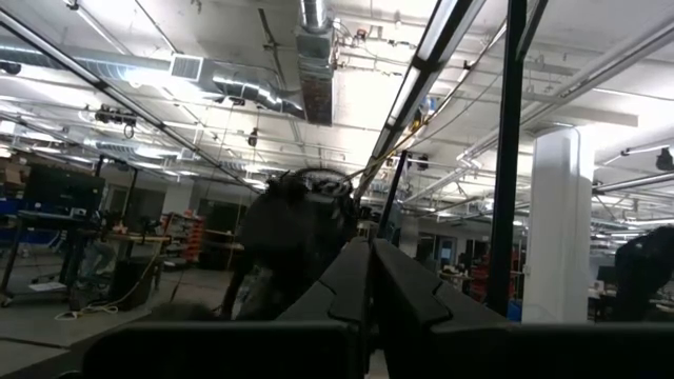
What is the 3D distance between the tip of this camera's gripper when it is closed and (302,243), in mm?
172

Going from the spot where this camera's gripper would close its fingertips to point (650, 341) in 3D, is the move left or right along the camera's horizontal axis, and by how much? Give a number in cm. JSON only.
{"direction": "right", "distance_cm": 2.2}

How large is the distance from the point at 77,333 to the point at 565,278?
13.185ft

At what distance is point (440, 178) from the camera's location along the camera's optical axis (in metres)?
4.866

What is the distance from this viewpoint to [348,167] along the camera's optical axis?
5.137m

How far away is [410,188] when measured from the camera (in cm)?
492.3

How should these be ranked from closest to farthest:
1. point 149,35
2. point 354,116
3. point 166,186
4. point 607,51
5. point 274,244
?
point 274,244
point 607,51
point 149,35
point 354,116
point 166,186

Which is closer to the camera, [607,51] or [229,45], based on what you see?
[607,51]

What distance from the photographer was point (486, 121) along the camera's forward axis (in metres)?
3.597

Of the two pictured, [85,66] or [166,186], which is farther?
[166,186]

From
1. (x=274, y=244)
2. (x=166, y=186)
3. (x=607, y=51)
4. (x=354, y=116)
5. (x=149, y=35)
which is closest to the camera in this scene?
(x=274, y=244)

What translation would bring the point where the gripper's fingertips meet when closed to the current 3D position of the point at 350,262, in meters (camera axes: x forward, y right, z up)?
(-0.024, -0.008, 0.002)

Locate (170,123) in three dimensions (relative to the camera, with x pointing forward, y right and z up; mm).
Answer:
(4763, -2386, 972)

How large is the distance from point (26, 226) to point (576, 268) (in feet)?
16.869

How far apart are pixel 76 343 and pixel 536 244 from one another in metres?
3.942

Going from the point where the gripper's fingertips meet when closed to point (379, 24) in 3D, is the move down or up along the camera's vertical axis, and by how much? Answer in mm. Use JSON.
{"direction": "up", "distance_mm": 1318}

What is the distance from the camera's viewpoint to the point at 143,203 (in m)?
4.810

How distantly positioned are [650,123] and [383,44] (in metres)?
2.698

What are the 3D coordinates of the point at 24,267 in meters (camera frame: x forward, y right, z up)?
(3.564, -3.329, -0.793)

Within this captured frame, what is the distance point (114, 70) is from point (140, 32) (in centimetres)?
50.6

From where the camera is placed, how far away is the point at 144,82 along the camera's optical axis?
11.388 feet

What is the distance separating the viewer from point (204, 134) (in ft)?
15.979

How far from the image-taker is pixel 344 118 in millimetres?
4053

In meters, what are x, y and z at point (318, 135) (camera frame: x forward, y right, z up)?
(4.647, -0.291, 0.784)

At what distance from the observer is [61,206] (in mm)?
3394

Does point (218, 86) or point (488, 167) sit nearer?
point (218, 86)

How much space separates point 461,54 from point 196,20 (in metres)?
2.252
